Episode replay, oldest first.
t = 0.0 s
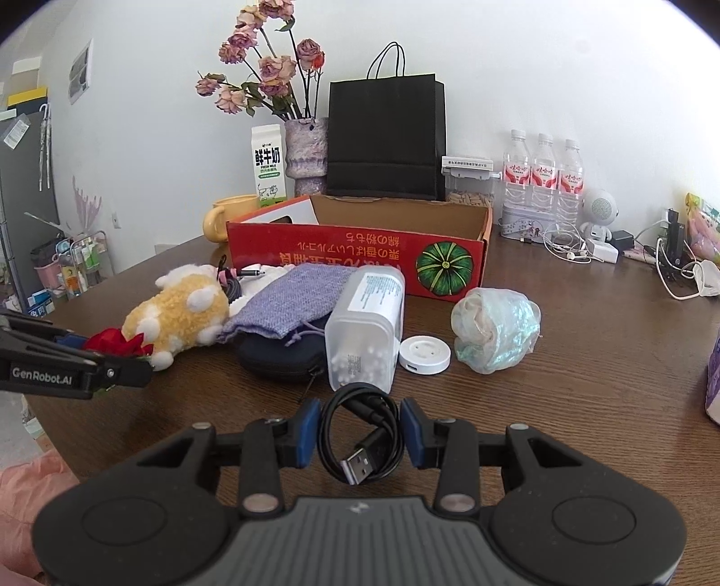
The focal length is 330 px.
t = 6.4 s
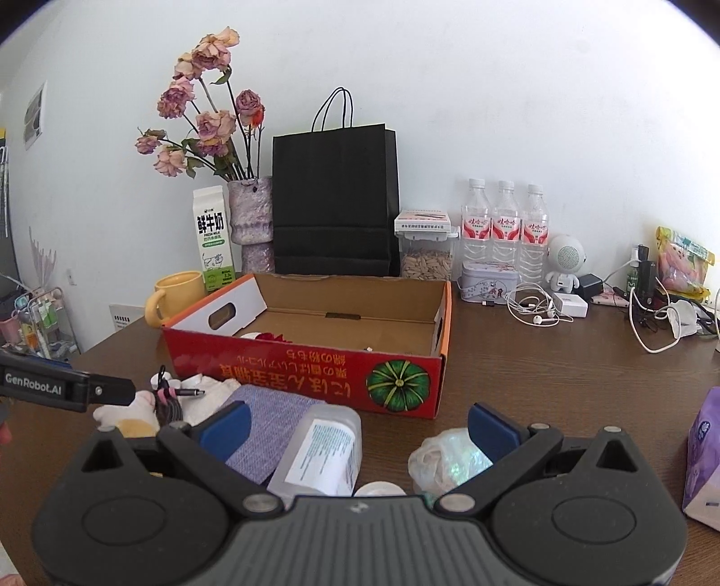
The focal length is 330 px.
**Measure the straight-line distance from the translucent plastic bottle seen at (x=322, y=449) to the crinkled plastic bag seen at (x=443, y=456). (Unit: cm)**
7.6

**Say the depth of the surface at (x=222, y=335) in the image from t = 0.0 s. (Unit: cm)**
25.1

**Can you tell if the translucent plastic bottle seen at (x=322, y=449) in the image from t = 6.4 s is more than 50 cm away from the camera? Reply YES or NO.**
NO

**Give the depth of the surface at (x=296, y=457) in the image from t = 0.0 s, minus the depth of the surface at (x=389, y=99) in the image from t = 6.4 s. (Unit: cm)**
-50.6

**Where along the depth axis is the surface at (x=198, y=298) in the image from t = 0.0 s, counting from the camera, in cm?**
24.3

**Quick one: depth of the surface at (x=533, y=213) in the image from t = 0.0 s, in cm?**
55.1

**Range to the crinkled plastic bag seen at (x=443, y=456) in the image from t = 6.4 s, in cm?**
19.4

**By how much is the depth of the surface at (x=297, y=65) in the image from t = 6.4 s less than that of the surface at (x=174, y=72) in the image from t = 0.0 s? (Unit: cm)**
22.3

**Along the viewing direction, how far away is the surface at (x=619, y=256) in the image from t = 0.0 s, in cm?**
53.1

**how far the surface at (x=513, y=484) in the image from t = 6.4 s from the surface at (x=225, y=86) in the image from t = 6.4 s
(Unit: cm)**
97.1

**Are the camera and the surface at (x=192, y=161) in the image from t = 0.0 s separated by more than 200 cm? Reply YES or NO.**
NO

